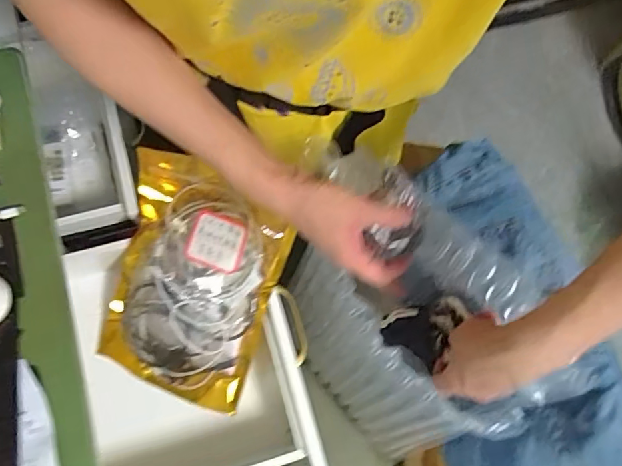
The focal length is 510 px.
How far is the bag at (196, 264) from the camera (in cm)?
59.7
